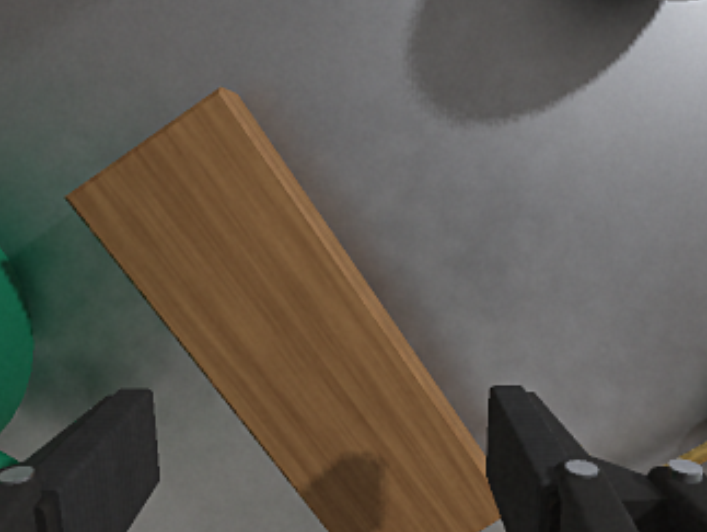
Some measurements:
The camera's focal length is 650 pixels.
- What's the z-distance of the block @ (292, 336) from the camera?
- 151 mm.
- Measure the straight-line distance from the surface at (1, 285) to the block @ (292, 336).
- 75 mm.
- What's the depth of the surface at (195, 130) in this frame?
- 143 mm.
- distance from camera to the surface at (237, 423)?
- 182 mm.
- Work out how far the surface at (677, 163) is from the camera's viewpoint.
- 169 mm.
- Estimate the real-world distance between the surface at (272, 428) and the surface at (677, 163).
- 126 mm.
